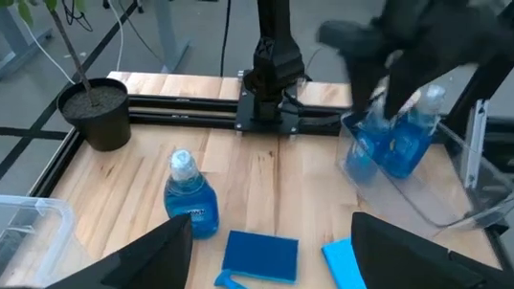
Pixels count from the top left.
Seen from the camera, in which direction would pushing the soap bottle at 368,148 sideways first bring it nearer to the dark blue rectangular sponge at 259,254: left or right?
left

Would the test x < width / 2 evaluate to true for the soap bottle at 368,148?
no

